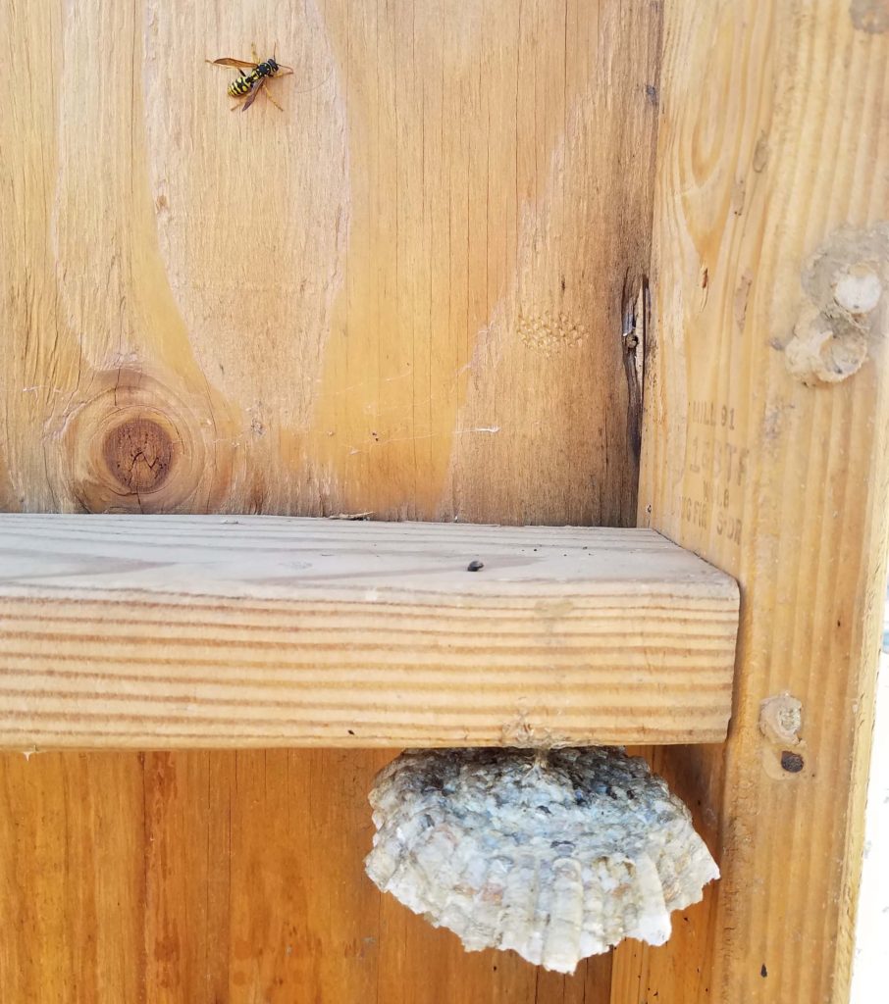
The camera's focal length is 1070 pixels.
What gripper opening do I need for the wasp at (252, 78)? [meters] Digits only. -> 0.024
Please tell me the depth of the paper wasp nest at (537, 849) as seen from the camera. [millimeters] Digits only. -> 243
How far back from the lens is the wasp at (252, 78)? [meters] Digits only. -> 0.300
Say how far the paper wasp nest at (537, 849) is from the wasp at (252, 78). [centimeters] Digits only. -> 21.9
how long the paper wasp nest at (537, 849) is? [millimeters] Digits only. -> 80
